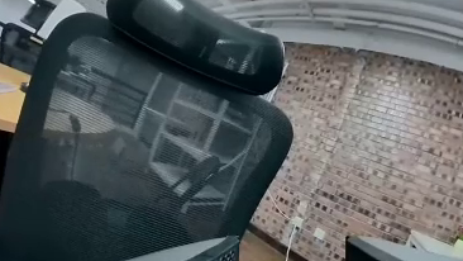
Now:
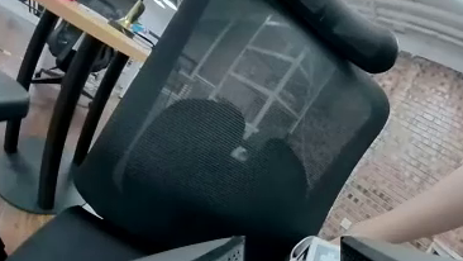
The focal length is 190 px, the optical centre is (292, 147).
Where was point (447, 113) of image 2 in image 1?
[399, 101]
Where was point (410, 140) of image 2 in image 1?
[367, 136]
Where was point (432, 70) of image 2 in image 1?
[377, 61]
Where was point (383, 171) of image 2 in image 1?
[346, 173]
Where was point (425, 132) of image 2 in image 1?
[381, 125]
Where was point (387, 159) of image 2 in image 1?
[348, 159]
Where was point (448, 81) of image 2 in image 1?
[396, 69]
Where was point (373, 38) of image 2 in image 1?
[253, 58]
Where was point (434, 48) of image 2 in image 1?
[377, 39]
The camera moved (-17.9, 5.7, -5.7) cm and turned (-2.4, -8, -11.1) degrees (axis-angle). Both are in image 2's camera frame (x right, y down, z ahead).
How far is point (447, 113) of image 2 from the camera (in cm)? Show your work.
In image 1: (399, 101)
Lens distortion: too large to triangulate
Depth by eye ≈ 152.2 cm
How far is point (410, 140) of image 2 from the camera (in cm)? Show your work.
In image 1: (367, 136)
Lens distortion: too large to triangulate
Depth by eye ≈ 164.2 cm
